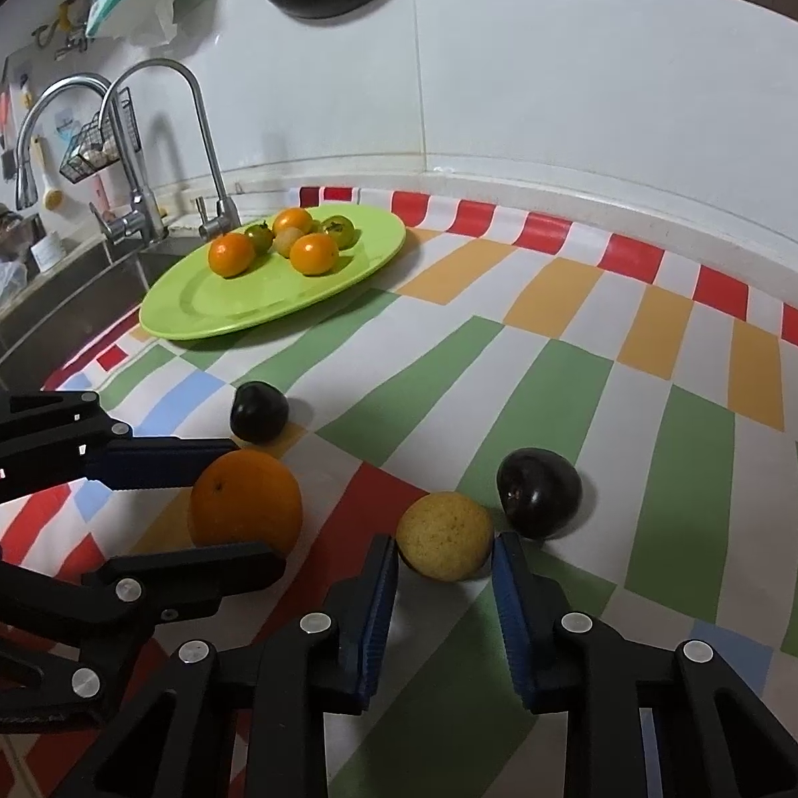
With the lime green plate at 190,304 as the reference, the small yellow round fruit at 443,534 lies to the right in the picture.
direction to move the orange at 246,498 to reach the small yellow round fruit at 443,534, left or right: right
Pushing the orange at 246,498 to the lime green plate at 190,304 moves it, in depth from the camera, farther
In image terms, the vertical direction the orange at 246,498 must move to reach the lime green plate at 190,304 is up.
